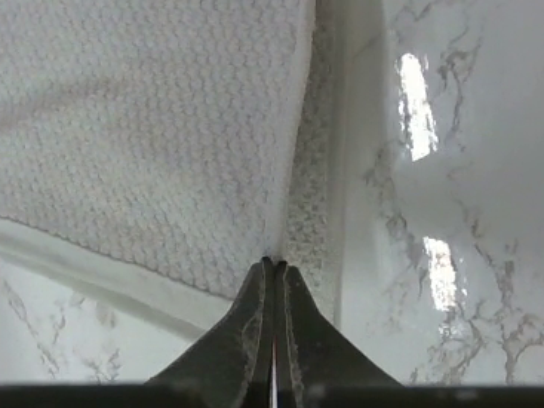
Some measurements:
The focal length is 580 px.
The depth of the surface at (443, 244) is 6 inches.
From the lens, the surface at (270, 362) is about 3 inches away.
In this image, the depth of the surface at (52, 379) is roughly 12 inches.
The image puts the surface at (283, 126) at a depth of 7 inches.
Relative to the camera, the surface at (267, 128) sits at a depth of 7 inches.
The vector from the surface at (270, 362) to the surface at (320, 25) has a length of 4 inches.
